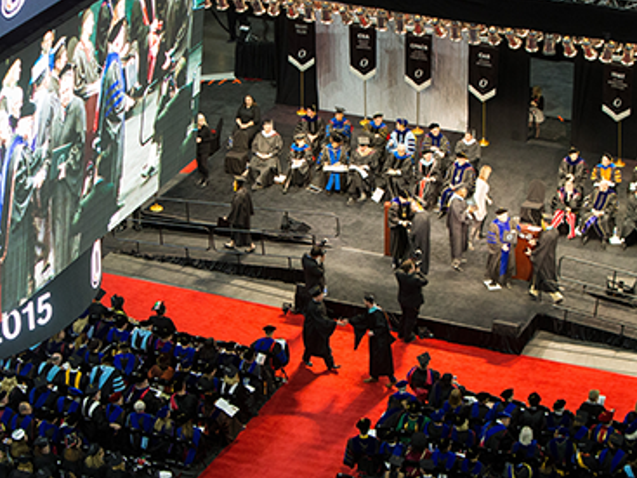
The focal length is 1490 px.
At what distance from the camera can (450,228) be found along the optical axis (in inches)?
1093

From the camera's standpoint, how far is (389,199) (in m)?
30.7

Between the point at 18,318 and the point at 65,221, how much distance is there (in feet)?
7.17

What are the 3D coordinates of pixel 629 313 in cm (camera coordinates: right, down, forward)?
(547, 131, 2644)

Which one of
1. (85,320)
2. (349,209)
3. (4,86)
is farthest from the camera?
(349,209)

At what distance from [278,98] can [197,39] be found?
1326 cm

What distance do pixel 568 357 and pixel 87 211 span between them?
933cm

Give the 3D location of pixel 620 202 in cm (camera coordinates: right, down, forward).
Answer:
(609, -74, 3022)

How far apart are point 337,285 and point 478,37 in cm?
614

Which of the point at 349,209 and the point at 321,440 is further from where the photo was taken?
the point at 349,209

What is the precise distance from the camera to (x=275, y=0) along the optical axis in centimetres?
3157

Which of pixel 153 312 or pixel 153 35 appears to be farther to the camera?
pixel 153 312

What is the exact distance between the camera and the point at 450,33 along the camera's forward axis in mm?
30230

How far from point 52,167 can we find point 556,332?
1067 cm

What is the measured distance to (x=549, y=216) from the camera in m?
29.4

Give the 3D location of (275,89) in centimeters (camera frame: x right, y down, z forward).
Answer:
(-106, -366, 3656)

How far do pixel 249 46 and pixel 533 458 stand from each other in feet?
59.0

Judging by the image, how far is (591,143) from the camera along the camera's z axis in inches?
1276

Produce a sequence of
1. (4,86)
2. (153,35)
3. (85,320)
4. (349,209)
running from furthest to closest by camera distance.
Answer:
(349,209)
(85,320)
(153,35)
(4,86)

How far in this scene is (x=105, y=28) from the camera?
65.1ft

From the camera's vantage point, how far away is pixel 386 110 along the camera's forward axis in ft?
114

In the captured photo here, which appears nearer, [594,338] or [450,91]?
[594,338]

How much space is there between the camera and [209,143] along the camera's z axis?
3203 centimetres
